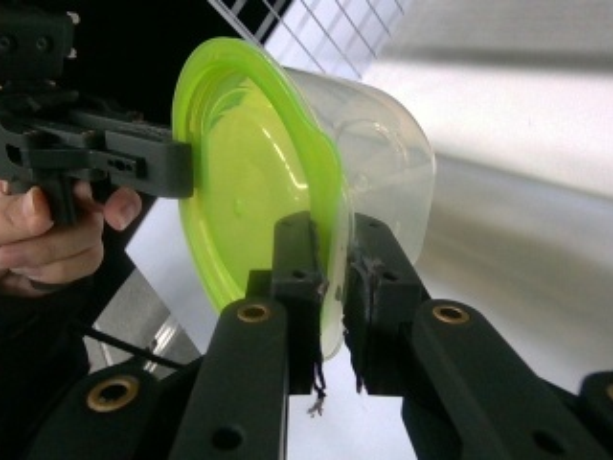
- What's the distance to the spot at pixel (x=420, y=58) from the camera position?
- 35.7cm
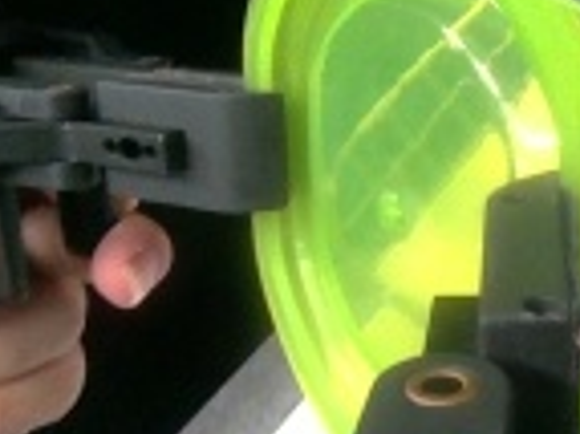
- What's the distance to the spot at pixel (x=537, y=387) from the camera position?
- 7.2cm
